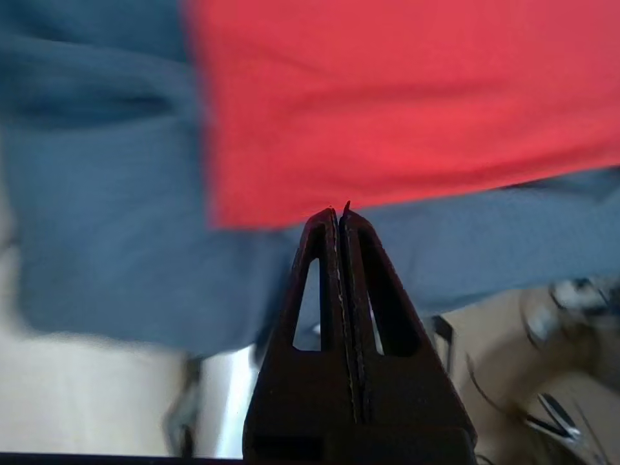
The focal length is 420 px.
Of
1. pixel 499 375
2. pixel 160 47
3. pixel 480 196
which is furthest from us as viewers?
pixel 499 375

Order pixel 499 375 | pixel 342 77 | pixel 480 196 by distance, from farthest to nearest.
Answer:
pixel 499 375, pixel 480 196, pixel 342 77

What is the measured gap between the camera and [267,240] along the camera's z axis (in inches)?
9.53

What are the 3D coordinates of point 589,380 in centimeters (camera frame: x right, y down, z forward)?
(81.8, 43.4, 123.0)

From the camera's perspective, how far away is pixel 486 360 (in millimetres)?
1270

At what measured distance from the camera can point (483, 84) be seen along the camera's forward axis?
0.887 feet

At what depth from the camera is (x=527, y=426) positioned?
4.613 ft

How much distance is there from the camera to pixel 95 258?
228 millimetres

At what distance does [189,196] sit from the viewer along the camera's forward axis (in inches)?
8.92

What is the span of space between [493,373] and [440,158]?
123.5 cm

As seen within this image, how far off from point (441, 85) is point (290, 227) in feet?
0.421

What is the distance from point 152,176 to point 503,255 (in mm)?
285

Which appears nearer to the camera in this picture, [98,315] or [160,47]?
[160,47]

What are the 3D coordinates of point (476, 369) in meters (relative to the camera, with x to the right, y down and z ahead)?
(0.508, 0.419, 1.281)

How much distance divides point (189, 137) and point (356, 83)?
9.7cm

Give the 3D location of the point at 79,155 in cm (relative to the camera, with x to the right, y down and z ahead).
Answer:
(-11.2, -3.7, 20.1)

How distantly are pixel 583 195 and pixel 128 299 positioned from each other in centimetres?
34.8

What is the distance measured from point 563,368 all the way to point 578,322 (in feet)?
0.513

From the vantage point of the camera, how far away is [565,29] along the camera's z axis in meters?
0.286

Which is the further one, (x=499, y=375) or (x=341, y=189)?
(x=499, y=375)

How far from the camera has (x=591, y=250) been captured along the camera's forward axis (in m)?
0.406

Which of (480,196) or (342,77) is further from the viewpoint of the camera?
(480,196)

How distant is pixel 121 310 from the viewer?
0.829ft
